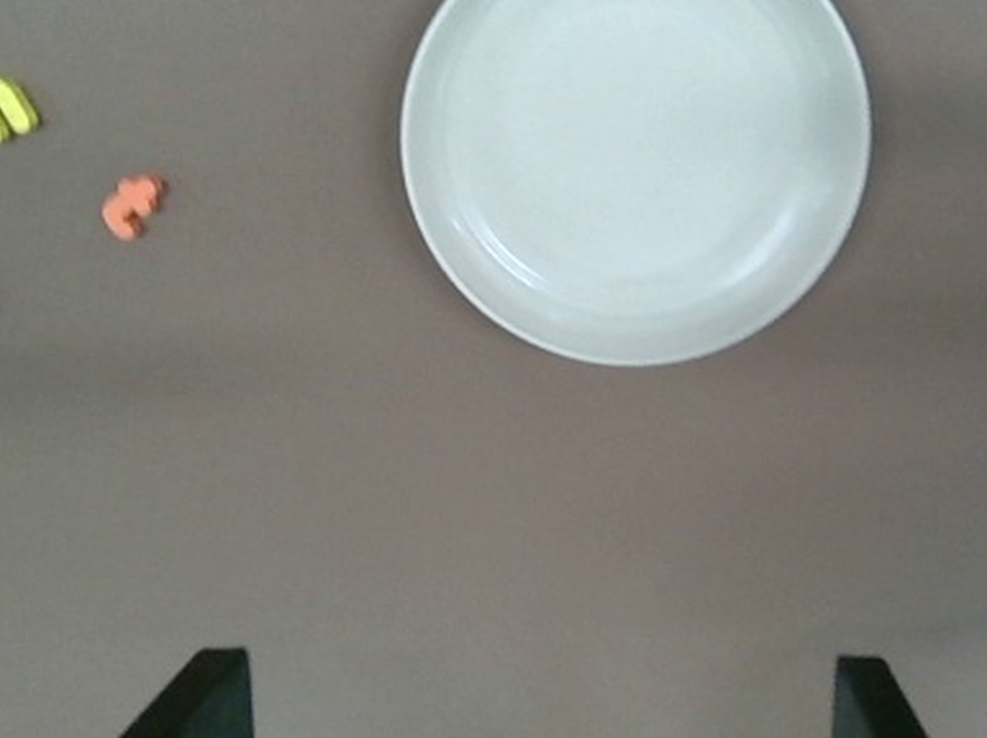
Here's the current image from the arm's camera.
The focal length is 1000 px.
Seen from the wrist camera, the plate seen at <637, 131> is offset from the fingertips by two centimetres to the right.
